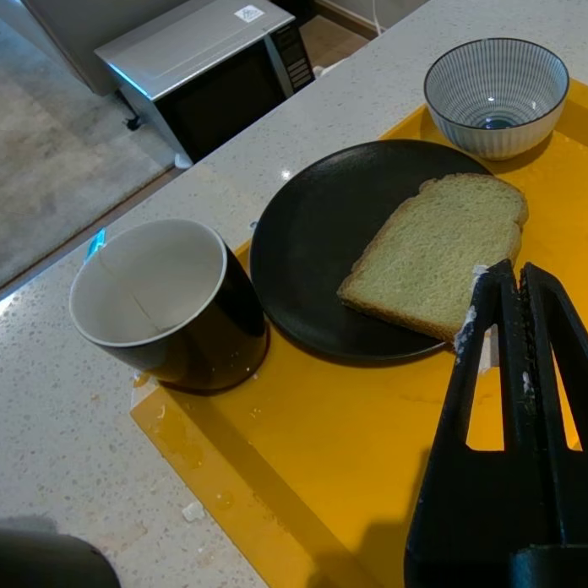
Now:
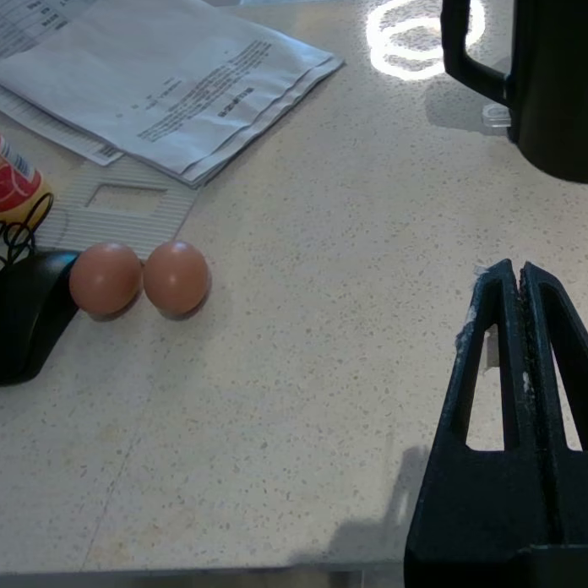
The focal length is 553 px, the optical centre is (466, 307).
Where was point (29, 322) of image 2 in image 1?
out of view
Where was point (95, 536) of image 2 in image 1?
out of view
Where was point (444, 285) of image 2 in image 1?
[186, 519]
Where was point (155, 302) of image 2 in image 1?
out of view
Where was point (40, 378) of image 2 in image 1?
out of view
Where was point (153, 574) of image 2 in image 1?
out of view
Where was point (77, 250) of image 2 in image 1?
out of view
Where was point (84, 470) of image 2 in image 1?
out of view
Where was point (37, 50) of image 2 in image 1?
out of view
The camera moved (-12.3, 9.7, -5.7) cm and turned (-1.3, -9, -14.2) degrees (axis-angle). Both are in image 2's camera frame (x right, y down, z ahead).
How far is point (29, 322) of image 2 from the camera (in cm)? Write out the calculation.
In image 1: out of view, so can't triangulate
Depth by eye ≈ 39.3 cm
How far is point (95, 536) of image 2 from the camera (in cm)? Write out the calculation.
In image 1: out of view, so can't triangulate
Depth by eye ≈ 33.3 cm
